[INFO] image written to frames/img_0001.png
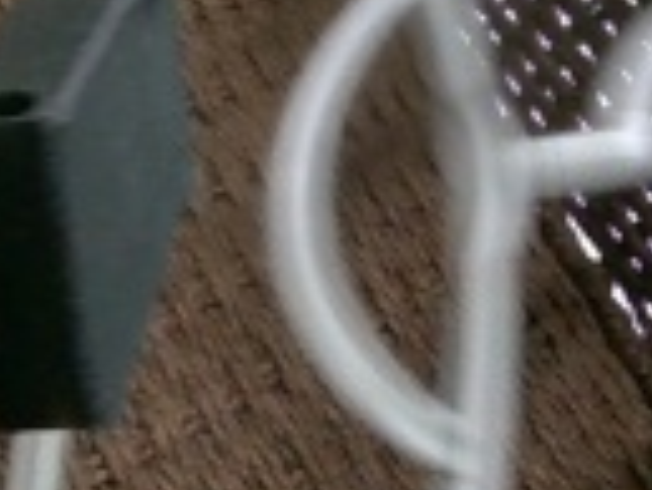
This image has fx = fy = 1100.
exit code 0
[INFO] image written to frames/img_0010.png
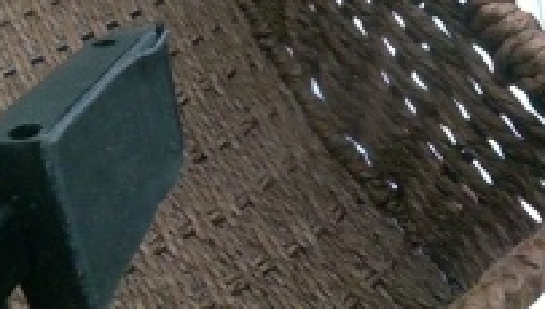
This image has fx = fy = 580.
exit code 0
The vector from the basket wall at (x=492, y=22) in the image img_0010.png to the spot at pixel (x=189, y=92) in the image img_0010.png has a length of 14.8 cm.
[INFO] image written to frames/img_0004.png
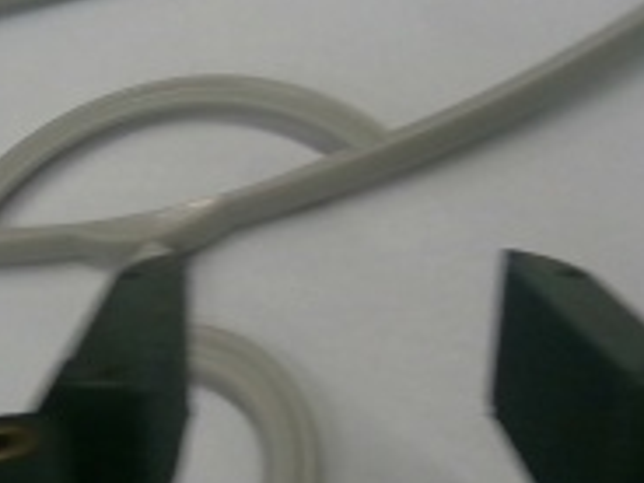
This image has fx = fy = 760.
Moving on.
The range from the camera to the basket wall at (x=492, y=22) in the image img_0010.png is 11.8 cm.
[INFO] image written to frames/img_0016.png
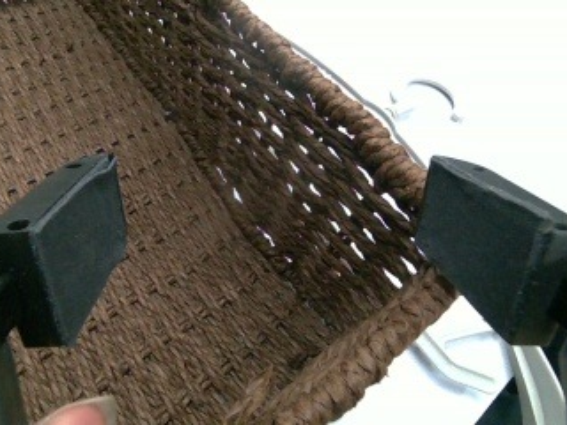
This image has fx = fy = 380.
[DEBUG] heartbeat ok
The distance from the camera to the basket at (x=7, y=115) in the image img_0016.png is 23.6 cm.
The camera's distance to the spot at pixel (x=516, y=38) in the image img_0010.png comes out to 11.5 cm.
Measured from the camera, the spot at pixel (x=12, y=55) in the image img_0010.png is 25.3 cm away.
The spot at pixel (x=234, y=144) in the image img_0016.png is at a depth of 20.1 cm.
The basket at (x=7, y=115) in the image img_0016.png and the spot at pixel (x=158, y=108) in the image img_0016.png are 9.8 cm apart.
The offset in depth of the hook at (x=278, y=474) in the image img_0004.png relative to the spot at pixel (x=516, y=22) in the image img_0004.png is -4.7 cm.
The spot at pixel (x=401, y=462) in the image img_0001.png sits 26.9 cm from the camera.
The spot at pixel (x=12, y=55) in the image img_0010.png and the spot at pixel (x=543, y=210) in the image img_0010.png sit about 21.5 cm from each other.
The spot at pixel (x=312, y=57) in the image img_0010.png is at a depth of 21.9 cm.
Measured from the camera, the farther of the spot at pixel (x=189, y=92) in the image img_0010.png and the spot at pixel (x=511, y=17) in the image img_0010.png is the spot at pixel (x=189, y=92) in the image img_0010.png.
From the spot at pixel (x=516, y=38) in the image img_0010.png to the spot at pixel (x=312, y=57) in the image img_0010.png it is 11.1 cm.
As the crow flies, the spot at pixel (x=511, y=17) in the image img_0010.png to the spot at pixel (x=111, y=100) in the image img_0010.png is 8.1 cm.
